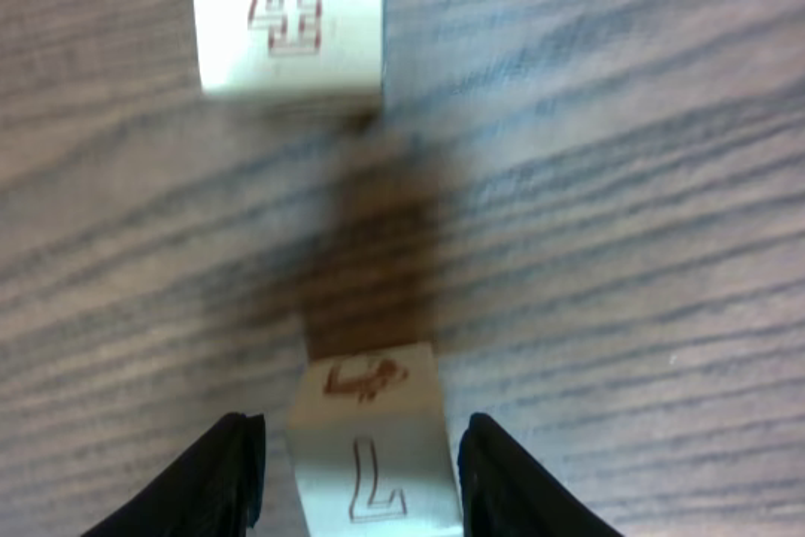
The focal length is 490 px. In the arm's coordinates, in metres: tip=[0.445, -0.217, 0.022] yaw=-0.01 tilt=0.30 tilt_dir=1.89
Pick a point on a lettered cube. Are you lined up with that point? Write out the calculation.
Lettered cube: at (373, 390)
Spot straight below the gripper: (339, 441)
Offset right in the picture ≈ 0.006 m
Offset up in the picture ≈ 0.010 m
Picture right, in the arm's axes = (cos(yaw), sin(yaw)) = (cos(-0.01), sin(-0.01)) = (1.000, -0.010)
Picture up, in the arm's axes = (-sin(yaw), cos(yaw)) = (0.010, 1.000)
Move = offset right · picture right + offset up · picture up = 0.006 · (1.000, -0.010) + 0.010 · (0.010, 1.000) = (0.006, 0.010) m
Goal = tip + move = (0.445, -0.217) + (0.006, 0.010) = (0.451, -0.207) m
Distance to move = √(0.006² + 0.010²) = 0.012 m
Lined up (within 0.02 m)? 0.012 < 0.02, so yes
